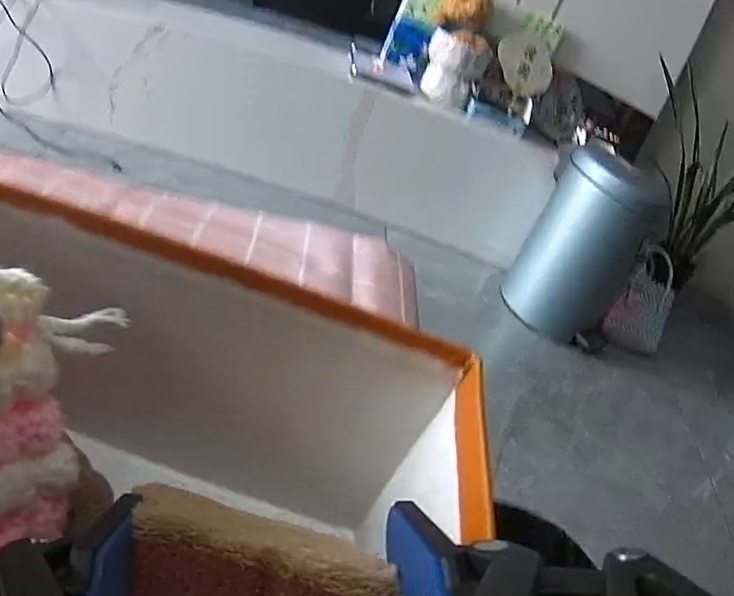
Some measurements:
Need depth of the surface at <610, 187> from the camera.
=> approximately 1.25 m
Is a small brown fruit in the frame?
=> no
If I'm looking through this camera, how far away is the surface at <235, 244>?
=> approximately 0.44 m
